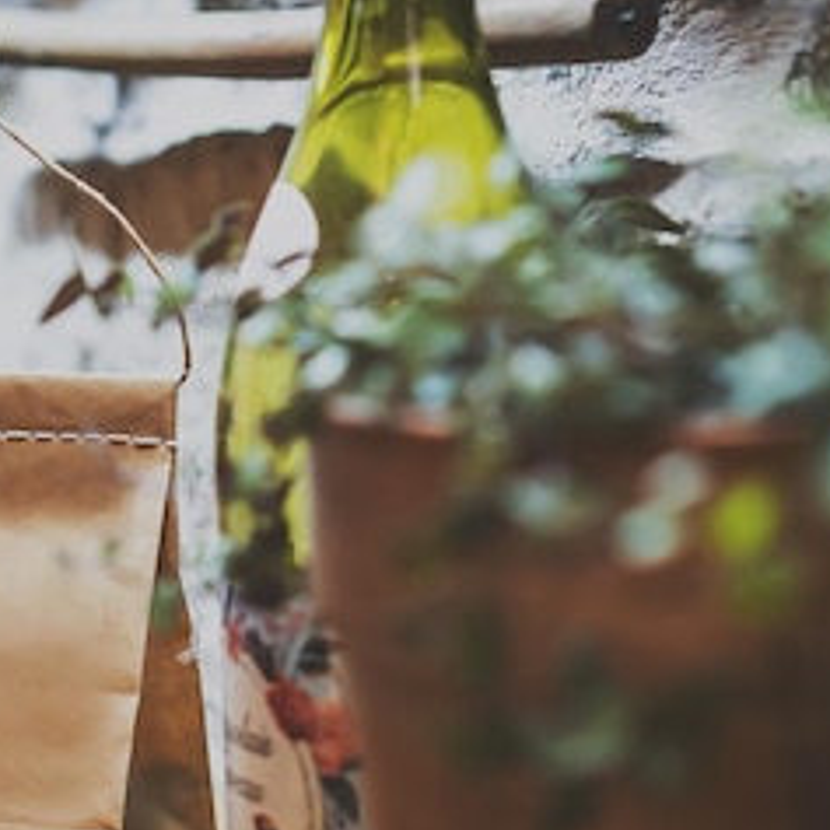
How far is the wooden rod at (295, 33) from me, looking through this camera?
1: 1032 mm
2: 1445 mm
1
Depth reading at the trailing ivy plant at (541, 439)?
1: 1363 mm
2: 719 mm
2
